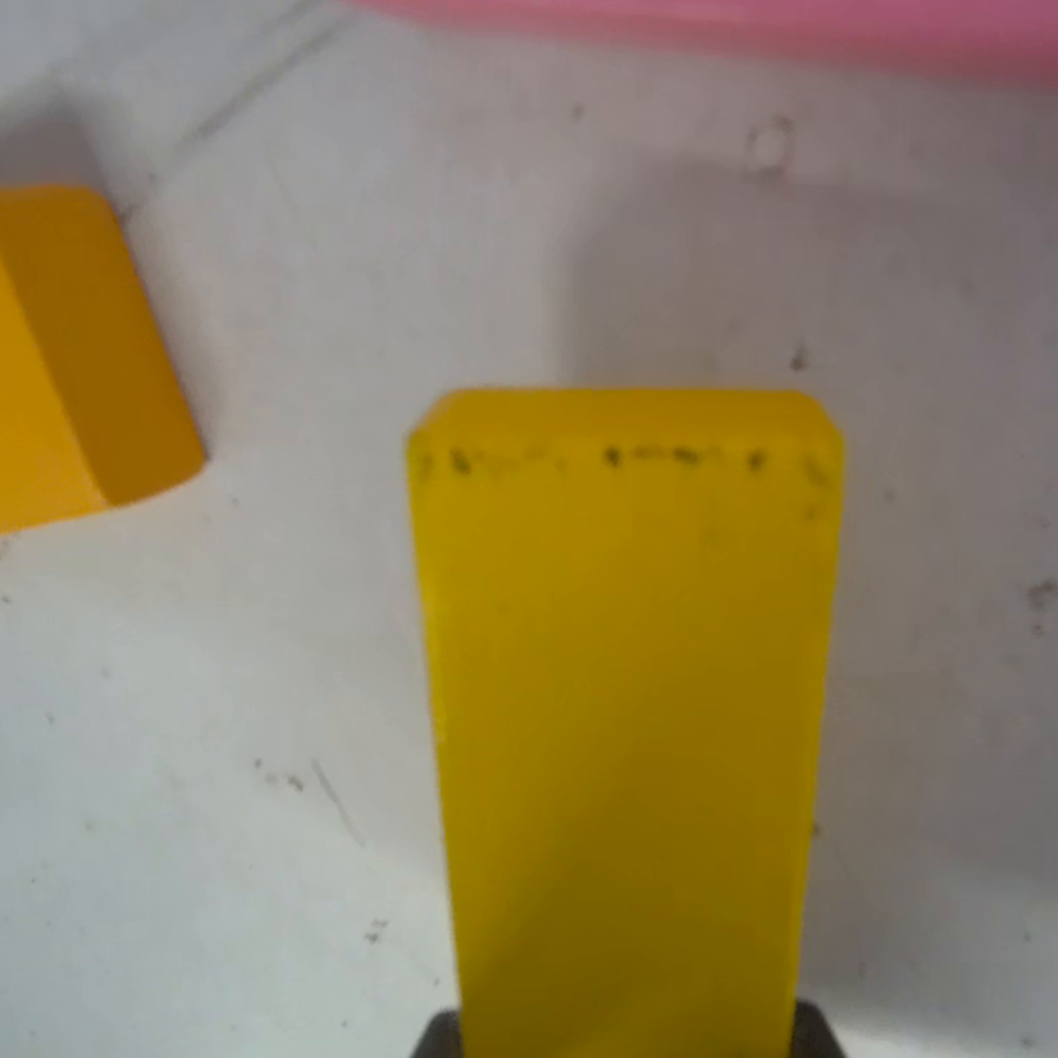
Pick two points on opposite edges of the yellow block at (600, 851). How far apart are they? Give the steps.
Actual span ≈ 2.9 cm
Edge pixels: (446, 851), (808, 851)
Span in pixels = 808 − 446 = 362 px
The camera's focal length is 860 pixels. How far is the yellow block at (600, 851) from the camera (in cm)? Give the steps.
Depth = focal length × actual span / span in pixels = 860 × 2.9 / 362 = 6.9 cm
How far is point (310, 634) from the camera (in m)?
0.102
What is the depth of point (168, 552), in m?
0.104
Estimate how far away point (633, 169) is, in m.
0.074
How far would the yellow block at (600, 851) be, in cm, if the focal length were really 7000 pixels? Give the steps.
Depth = focal length × actual span / span in pixels = 7000 × 2.9 / 362 = 56.1 cm
